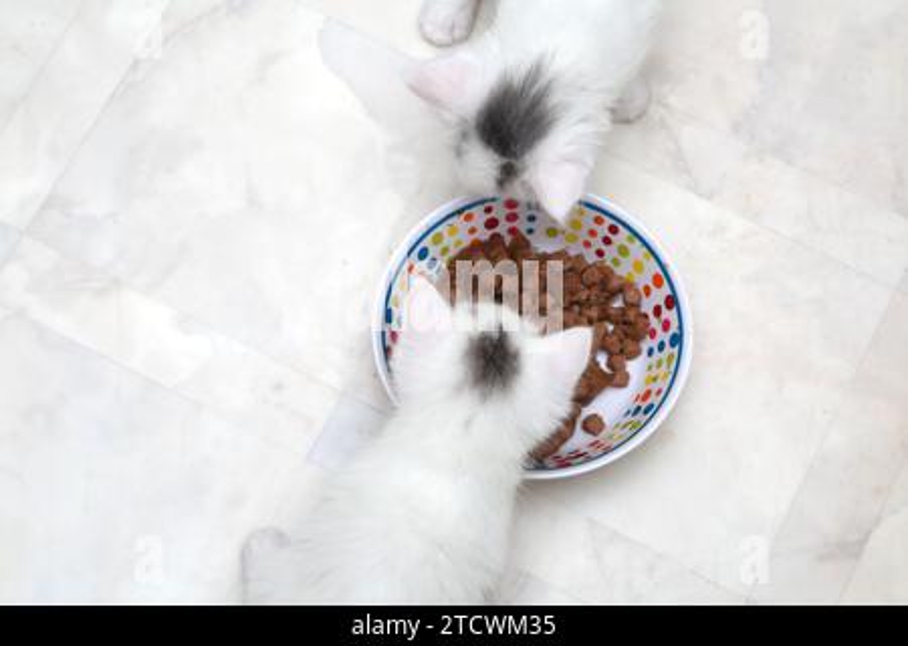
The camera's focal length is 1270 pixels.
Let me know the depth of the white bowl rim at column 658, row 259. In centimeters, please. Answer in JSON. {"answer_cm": 69.0}
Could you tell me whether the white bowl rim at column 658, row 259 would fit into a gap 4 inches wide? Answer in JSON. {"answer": false}
